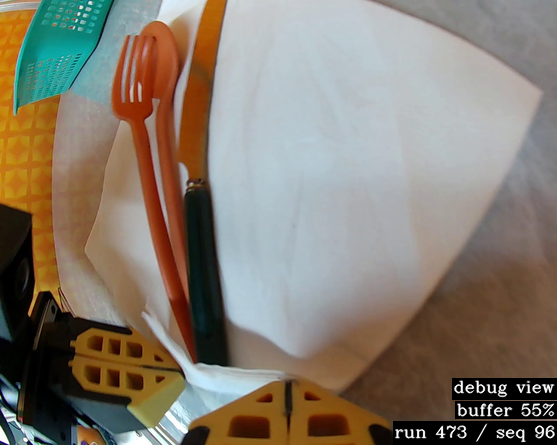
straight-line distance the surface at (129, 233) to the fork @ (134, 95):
86 mm.
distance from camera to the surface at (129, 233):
163 mm.
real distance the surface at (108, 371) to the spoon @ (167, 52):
158 mm.
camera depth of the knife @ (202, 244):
107 mm.
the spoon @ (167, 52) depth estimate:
108 mm.
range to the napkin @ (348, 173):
75 mm.
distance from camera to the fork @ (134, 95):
114 mm.
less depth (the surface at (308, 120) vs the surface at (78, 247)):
The surface at (308, 120).
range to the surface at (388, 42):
61 mm.
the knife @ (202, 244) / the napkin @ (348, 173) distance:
60 mm.
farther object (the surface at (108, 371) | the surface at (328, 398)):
The surface at (108, 371).
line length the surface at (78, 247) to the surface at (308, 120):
322 mm.
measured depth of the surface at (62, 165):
334 mm.
